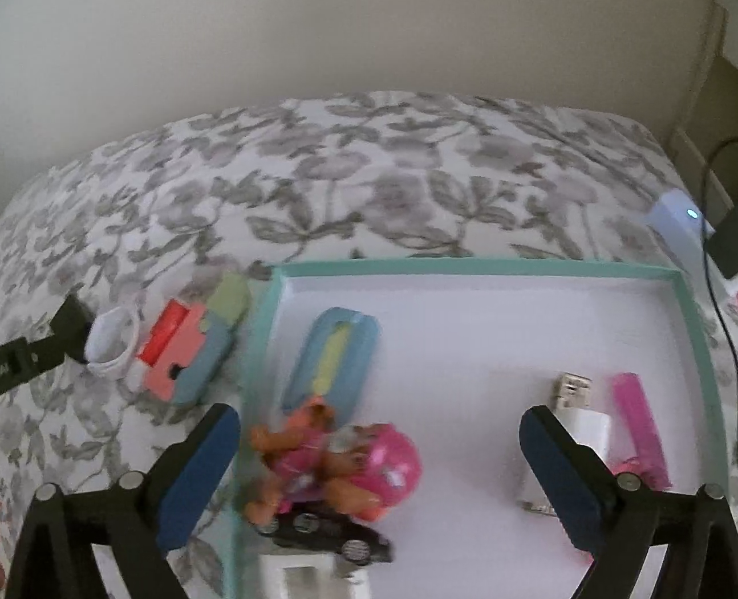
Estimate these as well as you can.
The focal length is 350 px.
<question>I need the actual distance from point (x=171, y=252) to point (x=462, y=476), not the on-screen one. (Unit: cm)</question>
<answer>28.6 cm</answer>
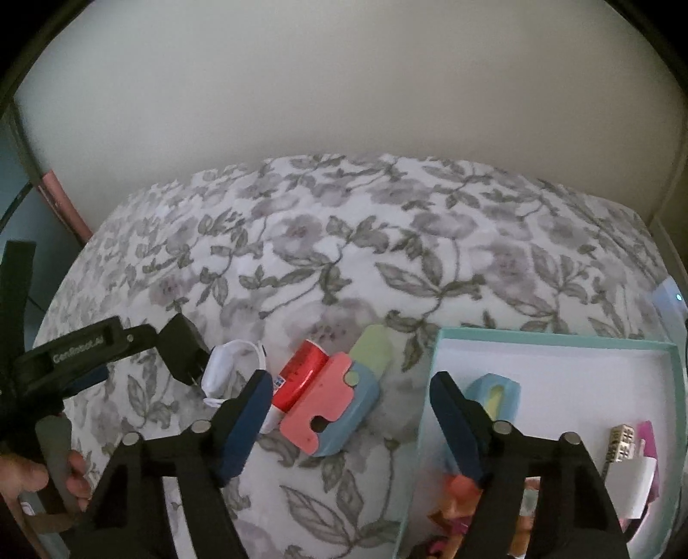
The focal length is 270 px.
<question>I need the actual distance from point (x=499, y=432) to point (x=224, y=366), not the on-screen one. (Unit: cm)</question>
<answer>18.5 cm</answer>
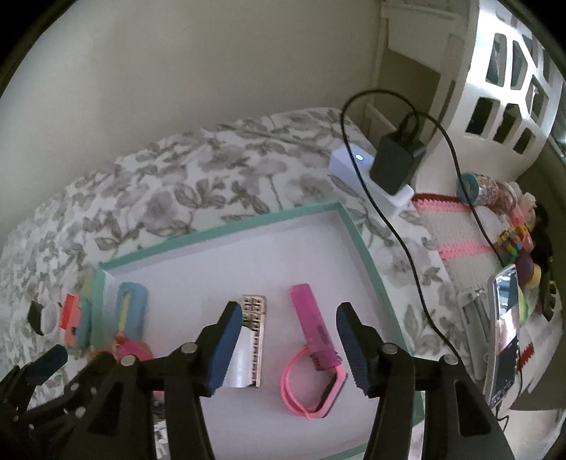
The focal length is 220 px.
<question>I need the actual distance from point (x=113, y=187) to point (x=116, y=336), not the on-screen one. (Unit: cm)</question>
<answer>28.3 cm</answer>
